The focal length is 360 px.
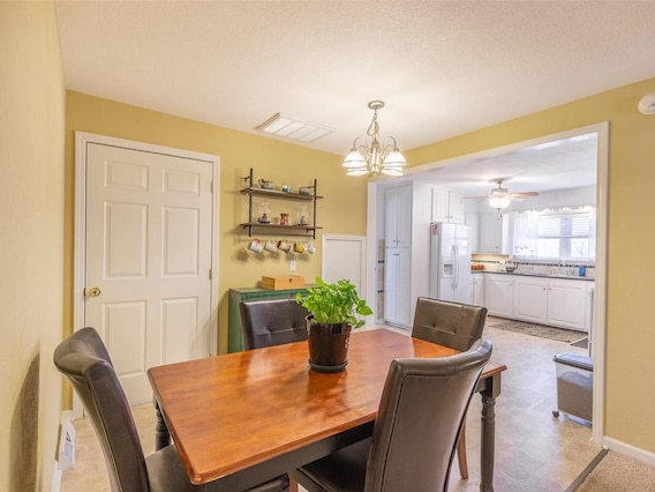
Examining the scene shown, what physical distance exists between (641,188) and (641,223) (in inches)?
8.5

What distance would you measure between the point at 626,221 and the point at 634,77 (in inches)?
35.0

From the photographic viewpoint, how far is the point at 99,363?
3.00 ft

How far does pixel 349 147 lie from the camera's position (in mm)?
3780

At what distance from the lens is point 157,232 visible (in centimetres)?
295

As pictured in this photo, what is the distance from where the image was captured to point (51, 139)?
1.78 metres

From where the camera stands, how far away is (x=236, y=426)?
107 centimetres

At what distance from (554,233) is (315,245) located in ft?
15.4

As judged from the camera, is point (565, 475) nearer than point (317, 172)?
Yes

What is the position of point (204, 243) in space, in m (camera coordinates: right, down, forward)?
(-1.08, -0.03, 3.16)

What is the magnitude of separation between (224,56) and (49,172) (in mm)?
1098

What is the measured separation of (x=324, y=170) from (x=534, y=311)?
14.0 ft

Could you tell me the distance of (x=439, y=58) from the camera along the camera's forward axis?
2.01m

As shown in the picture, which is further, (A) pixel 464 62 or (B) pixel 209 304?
(B) pixel 209 304

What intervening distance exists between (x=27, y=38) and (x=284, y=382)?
141 centimetres

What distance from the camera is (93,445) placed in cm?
231

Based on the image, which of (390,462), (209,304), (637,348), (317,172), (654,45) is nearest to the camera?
(390,462)

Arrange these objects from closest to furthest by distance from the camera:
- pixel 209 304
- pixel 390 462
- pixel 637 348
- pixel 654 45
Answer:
pixel 390 462 → pixel 654 45 → pixel 637 348 → pixel 209 304

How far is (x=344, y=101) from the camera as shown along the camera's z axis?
8.63 ft

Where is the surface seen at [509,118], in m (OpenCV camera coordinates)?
(1.48, -1.04, 2.86)

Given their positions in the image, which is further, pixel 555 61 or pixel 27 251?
pixel 555 61

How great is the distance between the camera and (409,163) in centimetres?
382

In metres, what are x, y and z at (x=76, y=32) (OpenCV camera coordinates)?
(-1.31, -1.12, 1.90)
